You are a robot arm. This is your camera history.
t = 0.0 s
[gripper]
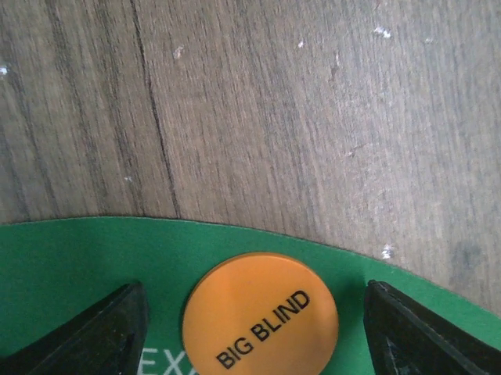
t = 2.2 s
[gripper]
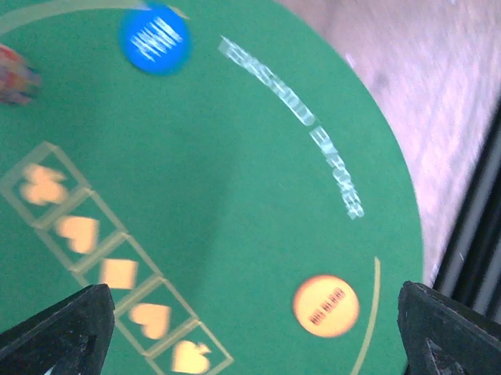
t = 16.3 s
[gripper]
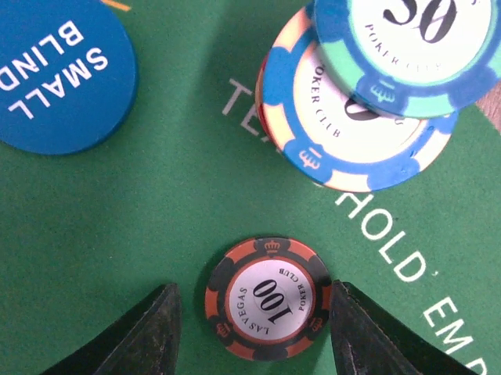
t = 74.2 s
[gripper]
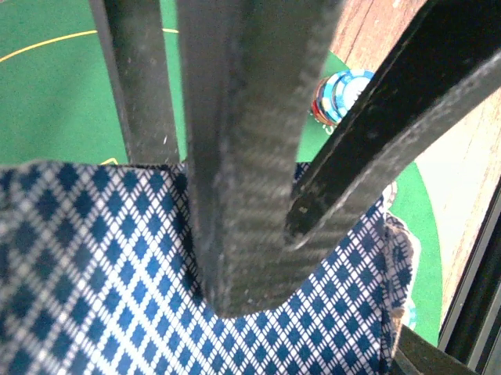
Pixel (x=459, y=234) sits 27.5cm from the camera.
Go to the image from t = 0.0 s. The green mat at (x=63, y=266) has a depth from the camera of 9.4cm.
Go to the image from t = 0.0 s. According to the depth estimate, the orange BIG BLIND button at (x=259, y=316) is 9.5cm from the camera.
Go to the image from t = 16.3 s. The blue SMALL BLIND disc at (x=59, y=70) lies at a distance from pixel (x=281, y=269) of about 8.6cm.
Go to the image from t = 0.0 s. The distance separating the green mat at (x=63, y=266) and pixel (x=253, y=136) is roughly 7.1cm.
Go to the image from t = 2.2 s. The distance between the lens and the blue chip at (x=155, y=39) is 22.3cm.
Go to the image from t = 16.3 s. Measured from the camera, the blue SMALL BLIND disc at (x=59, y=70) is 8.6cm away.
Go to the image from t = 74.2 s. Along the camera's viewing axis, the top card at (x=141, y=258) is 4.0cm out.
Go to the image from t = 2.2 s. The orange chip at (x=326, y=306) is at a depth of 23.9cm.
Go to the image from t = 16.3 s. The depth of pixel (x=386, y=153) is 6.1cm.
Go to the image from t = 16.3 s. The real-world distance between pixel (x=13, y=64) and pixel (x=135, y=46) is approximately 3.4cm.
